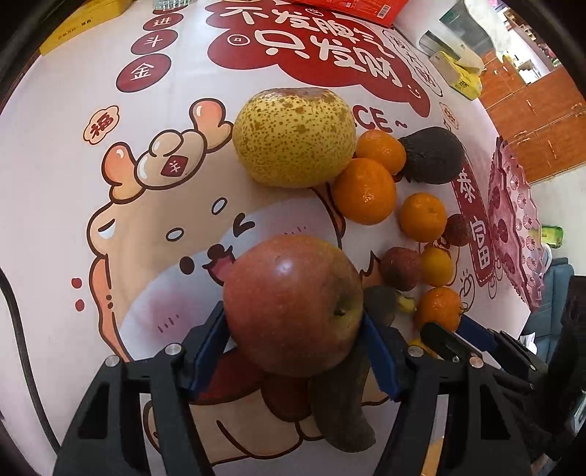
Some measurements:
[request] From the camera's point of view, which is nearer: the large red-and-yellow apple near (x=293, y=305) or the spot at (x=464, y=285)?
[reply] large red-and-yellow apple near (x=293, y=305)
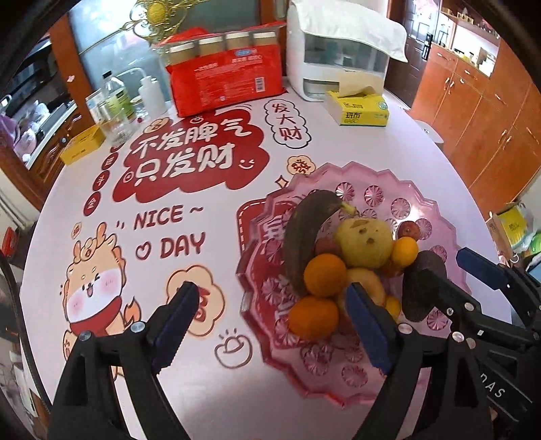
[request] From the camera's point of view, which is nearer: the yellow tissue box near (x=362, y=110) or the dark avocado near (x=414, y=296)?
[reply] dark avocado
